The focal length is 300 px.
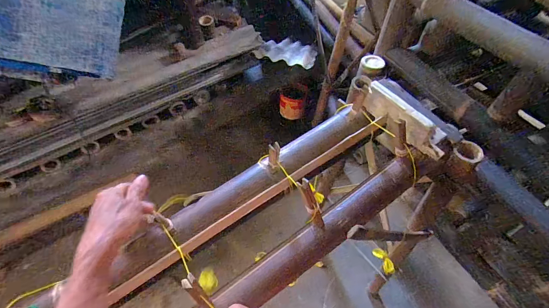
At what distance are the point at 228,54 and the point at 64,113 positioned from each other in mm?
719

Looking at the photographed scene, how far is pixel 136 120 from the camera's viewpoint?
1328 mm

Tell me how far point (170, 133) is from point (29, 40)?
0.67 meters

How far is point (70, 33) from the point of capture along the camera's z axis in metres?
0.90

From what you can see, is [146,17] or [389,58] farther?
[146,17]

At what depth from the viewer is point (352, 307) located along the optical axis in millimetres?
1129

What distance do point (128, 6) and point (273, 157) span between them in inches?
43.00

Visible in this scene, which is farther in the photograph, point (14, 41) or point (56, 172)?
point (56, 172)

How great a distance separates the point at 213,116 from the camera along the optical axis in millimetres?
1546

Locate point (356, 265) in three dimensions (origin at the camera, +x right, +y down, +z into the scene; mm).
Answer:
(324, 439, 1177)

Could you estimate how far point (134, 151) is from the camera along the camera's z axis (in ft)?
4.46

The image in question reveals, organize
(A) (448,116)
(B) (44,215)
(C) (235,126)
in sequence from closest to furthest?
1. (A) (448,116)
2. (B) (44,215)
3. (C) (235,126)

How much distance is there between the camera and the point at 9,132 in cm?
106.9

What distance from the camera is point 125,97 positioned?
1268mm

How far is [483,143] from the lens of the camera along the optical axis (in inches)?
32.22

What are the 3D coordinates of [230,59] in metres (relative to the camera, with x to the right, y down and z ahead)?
(-0.212, -0.456, 1.445)

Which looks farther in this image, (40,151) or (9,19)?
(40,151)

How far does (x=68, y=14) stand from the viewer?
87.6 cm

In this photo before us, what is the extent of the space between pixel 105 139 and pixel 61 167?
7.85 inches

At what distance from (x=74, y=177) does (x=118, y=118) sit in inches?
11.97

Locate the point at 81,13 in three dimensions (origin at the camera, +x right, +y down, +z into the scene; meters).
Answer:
(-0.577, -0.421, 0.894)

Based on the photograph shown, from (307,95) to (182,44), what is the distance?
0.64 meters

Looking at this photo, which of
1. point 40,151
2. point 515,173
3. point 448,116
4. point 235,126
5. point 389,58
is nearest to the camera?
point 515,173
